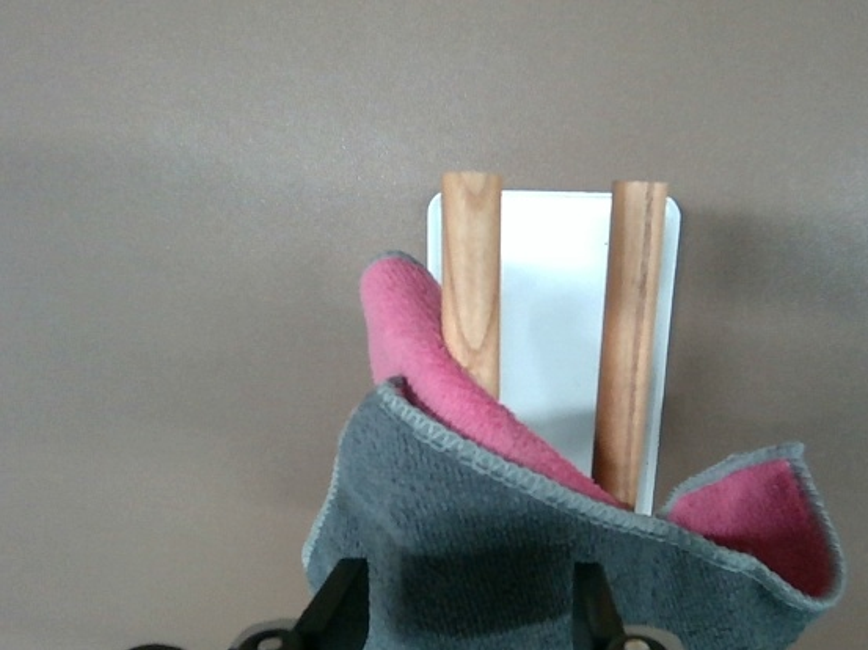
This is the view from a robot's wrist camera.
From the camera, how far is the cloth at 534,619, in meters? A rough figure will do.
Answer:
0.16 meters
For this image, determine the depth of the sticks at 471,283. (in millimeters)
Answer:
144 millimeters
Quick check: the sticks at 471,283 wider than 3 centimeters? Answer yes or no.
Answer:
no
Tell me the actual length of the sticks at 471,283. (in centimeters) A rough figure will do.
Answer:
5 centimeters
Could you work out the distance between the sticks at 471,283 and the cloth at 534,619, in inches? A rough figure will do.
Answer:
3 inches
